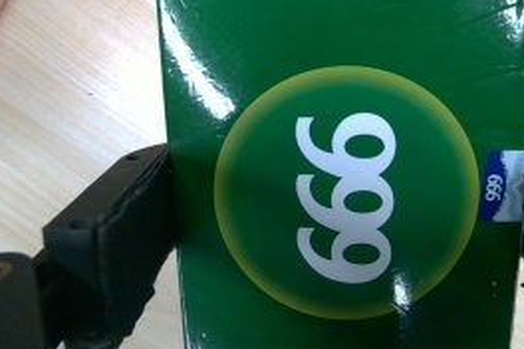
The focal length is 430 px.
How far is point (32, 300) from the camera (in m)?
0.057
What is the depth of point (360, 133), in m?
0.082
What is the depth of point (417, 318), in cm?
8.9
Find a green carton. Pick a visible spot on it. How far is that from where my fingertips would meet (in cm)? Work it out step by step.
Where the fingertips would meet: pixel (337, 165), depth ≈ 11.2 cm
Green carton: pixel (352, 86), depth ≈ 8.1 cm
Forward = object depth − fingertip depth = 8.1 − 11.2 = -3.1 cm
Right of the fingertips ≈ 0.0 cm
Down from the fingertips ≈ -1.7 cm
Total distance = √(forward² + right² + down²) = √((-3.1)² + 0.0² + (-1.7)²) = 3.5 cm
